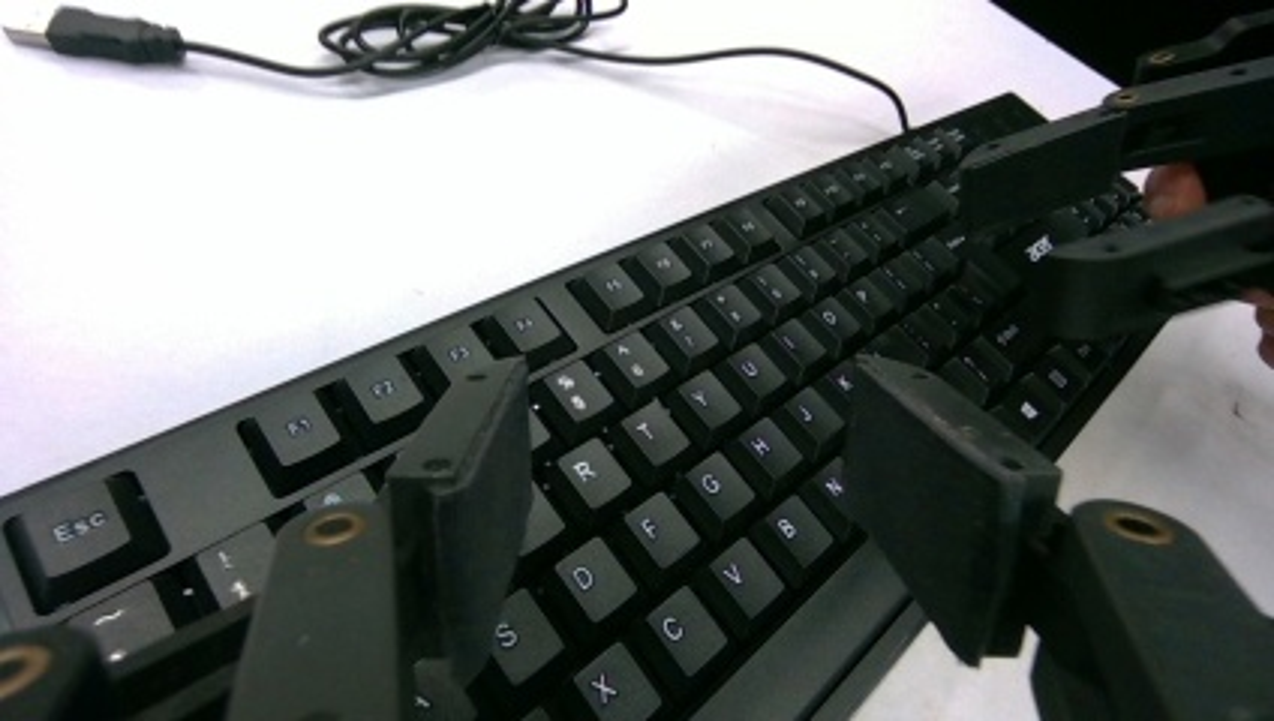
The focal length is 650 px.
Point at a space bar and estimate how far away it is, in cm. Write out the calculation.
Location: (797, 668)
Endpoints: (781, 627), (836, 683)
Span in pixels = √((836 - 781)² + (683 - 627)²) = 78 px
Real span ≈ 1.6 cm
Depth = focal length × real span / span in pixels = 650 × 1.6 / 78 = 13.3 cm
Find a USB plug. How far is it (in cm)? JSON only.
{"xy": [82, 34], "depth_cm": 20.2}
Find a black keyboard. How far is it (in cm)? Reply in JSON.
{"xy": [710, 605], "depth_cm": 14.2}
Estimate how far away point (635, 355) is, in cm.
16.8
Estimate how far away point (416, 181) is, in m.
0.215
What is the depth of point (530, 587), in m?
0.133
